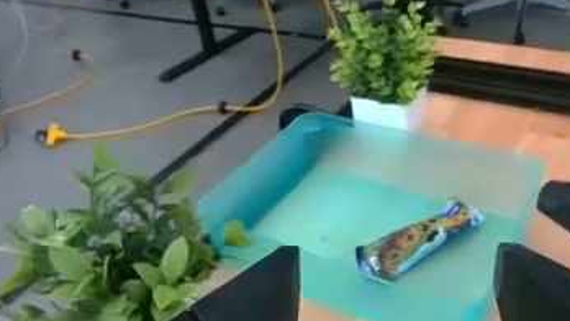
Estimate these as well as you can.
Prompt: Estimate how far from the lens the surface at x=506, y=25 is. Reply in plain English.
Response: About 297.2 centimeters from the camera.

Prompt: Depth estimate for the surface at x=71, y=99, please. Reply in plain English.
Response: It's roughly 303.6 centimeters from the lens.

Prompt: Would you say the surface at x=426, y=223 sits under 86 centimeters away from the camera? Write 1 for yes and 0 for no.
Response: 1

Prompt: Please report the distance between the lens and the surface at x=153, y=120. Reply in plain English.
Response: Roughly 267.1 centimeters.

